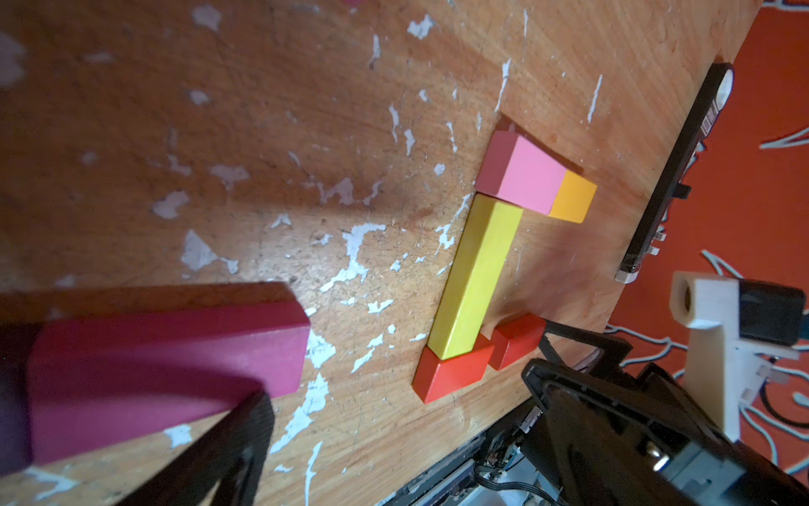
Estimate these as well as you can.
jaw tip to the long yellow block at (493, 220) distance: 3.5 inches
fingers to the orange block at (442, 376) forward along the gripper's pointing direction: 2.1 inches
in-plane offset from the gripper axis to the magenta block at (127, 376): Left by 2.7 inches / up by 1.2 inches
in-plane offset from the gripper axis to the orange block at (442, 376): Right by 0.8 inches / down by 2.1 inches
